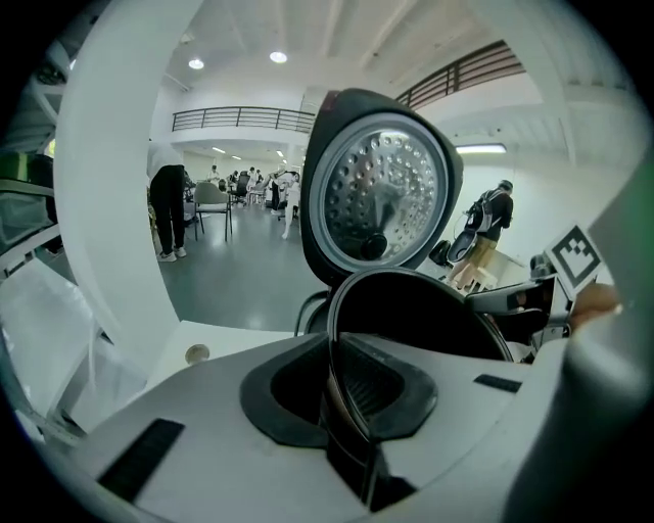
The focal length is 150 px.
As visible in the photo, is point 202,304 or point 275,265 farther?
point 275,265

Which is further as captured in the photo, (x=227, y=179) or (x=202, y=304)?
(x=227, y=179)

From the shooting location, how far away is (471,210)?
142.4 centimetres

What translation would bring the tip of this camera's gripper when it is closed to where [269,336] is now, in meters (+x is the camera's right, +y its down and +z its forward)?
(-0.160, 0.139, 0.232)

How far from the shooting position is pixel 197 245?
5.614 feet

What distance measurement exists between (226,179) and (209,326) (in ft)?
19.122

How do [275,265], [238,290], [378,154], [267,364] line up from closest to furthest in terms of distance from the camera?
[267,364] → [378,154] → [238,290] → [275,265]

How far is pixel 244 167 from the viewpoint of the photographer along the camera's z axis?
14.104ft

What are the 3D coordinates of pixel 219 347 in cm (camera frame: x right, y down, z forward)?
(-25.5, 20.4, 27.8)

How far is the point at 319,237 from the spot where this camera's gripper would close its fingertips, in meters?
0.118

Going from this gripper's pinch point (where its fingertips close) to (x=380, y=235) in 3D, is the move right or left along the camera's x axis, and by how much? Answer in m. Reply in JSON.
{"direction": "right", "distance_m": 0.069}

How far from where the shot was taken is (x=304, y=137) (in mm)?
4286

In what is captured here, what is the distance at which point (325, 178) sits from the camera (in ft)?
0.516

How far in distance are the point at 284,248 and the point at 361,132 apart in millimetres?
2128

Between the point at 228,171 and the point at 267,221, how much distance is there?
3204 mm

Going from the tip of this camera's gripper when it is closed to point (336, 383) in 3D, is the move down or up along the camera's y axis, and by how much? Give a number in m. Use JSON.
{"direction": "down", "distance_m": 0.041}

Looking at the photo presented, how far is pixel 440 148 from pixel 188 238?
2.769 meters

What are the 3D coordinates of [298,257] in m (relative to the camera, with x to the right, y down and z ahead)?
(-0.418, -0.014, 1.993)

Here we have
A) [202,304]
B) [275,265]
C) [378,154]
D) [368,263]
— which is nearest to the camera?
[378,154]

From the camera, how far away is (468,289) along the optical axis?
189.3cm

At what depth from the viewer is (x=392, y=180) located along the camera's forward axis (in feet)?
0.605

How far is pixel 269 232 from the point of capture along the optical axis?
256.6cm

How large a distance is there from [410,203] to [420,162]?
0.062 metres

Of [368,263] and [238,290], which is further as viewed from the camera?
[238,290]

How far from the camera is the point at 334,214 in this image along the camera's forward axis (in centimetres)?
18.9

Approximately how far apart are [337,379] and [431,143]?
0.288m

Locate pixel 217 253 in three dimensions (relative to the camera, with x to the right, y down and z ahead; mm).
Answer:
(-1422, -65, 1672)
